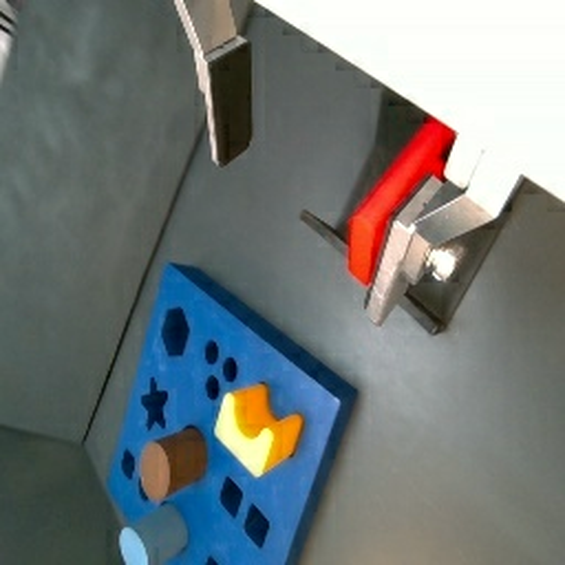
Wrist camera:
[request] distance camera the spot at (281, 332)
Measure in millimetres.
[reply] 368
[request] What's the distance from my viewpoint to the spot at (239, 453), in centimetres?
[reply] 27
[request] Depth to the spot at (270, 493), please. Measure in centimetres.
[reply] 31
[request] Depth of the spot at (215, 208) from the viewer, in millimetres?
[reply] 424
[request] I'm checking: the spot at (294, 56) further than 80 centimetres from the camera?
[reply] no
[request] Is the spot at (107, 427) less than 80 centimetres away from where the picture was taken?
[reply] yes
